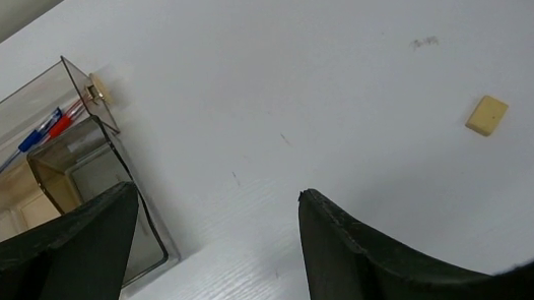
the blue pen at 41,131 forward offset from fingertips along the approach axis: 0.22 meters
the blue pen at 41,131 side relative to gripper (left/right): left
